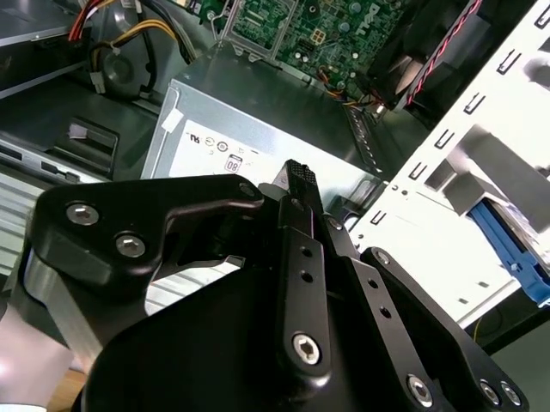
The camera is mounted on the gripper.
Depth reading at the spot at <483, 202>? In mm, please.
Around 351mm.
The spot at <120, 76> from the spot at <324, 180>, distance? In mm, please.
They're about 245mm apart.
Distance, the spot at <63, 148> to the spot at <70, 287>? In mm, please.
It comes to 183mm.
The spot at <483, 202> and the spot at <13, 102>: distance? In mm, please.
They're about 441mm apart.
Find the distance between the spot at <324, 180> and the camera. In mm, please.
218mm.
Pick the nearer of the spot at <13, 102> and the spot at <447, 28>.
The nearer one is the spot at <447, 28>.
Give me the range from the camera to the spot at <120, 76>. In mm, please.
Its depth is about 334mm.
